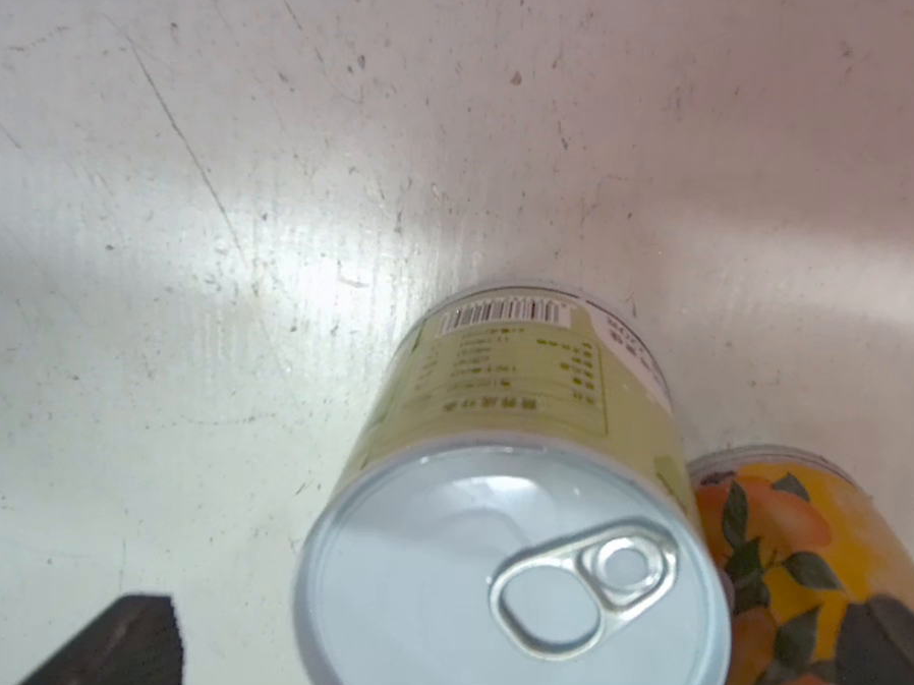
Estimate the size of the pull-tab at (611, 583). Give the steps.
True span ~ 3.4 cm
Opposite edges: (497, 621), (677, 562)
Apparent span = sqrt((677 - 497)**2 + (621 - 562)**2) = 189 px
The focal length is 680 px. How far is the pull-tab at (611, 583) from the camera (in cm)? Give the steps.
Depth = focal length * true span / apparent span = 680 * 3.4 / 189 = 12.2 cm
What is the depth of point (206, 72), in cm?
15.4
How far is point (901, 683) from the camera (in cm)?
8.7
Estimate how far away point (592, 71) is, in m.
0.15
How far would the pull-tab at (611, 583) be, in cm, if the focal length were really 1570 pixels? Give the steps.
Depth = focal length * true span / apparent span = 1570 * 3.4 / 189 = 28.2 cm
